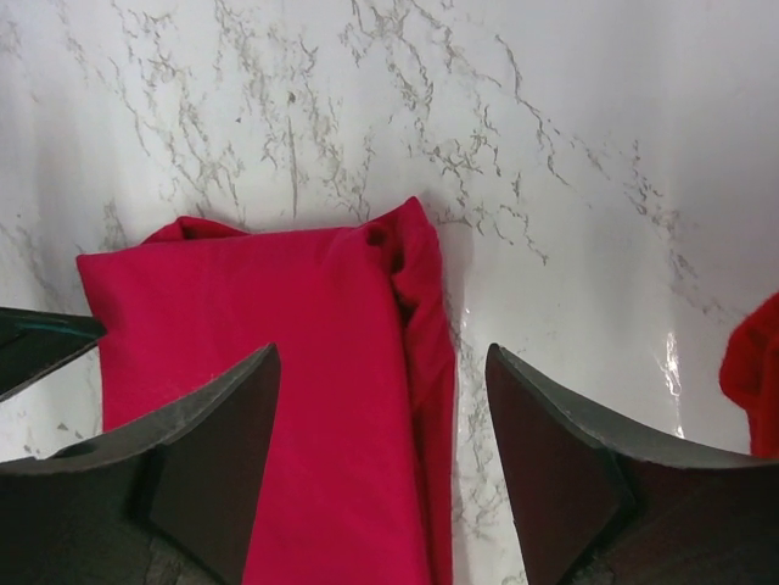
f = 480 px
Along the direction of approach, how far does the cloth at (347, 299) lie ahead of the tips?
Around 5 centimetres.
is the cloth at (347, 299) on the gripper's right side
No.
